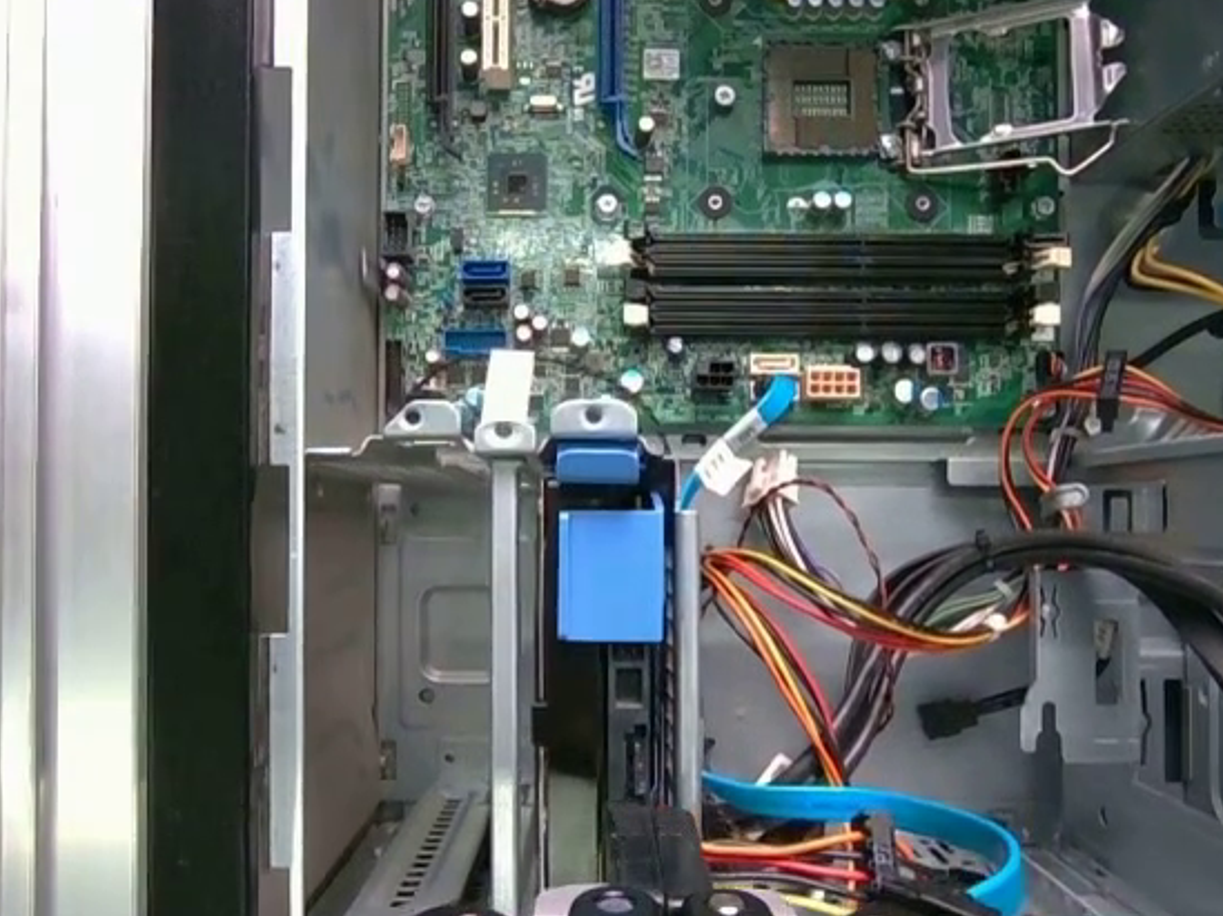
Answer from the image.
How far does the camera sit from the motherboard located at (653, 190)? Round it.
The motherboard located at (653, 190) is at a depth of 32 cm.

How far does the camera sit from the blue plastic latch located at (609, 551)? Round it.
The blue plastic latch located at (609, 551) is at a depth of 18 cm.

How far does the camera sit from the green board located at (689, 50)? Round it.
The green board located at (689, 50) is at a depth of 32 cm.

